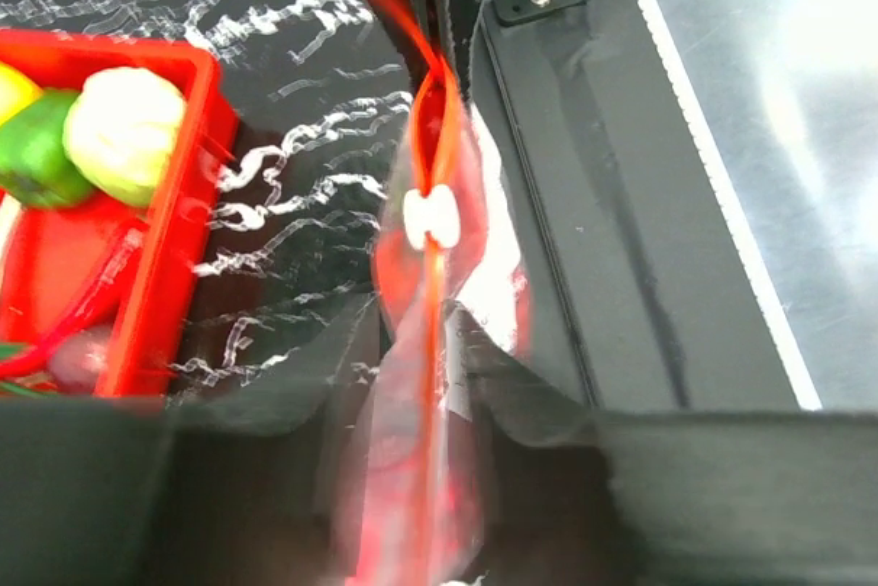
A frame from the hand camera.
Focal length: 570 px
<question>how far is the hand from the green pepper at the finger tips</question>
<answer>15.6 inches</answer>
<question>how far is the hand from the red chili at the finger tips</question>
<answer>13.8 inches</answer>
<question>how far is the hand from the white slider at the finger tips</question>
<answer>1.1 inches</answer>
